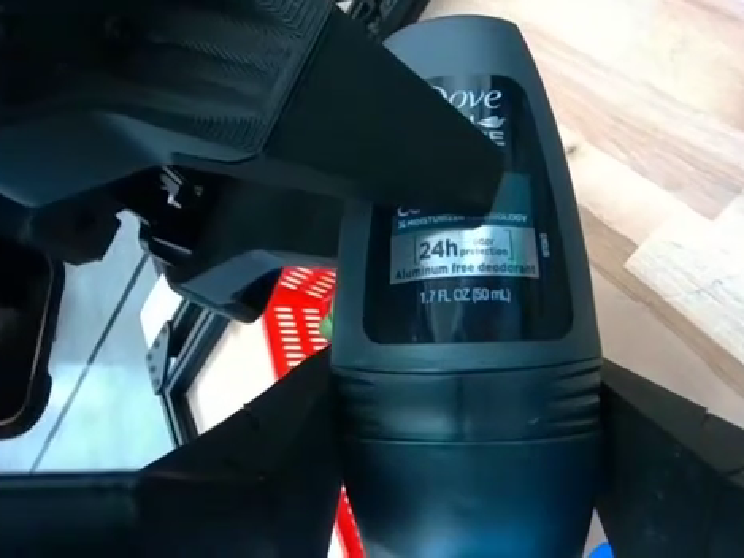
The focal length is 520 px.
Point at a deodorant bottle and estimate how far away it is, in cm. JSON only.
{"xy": [465, 352], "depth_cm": 7.7}
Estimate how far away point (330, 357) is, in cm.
8.9
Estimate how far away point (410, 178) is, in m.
0.081
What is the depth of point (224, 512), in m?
0.049
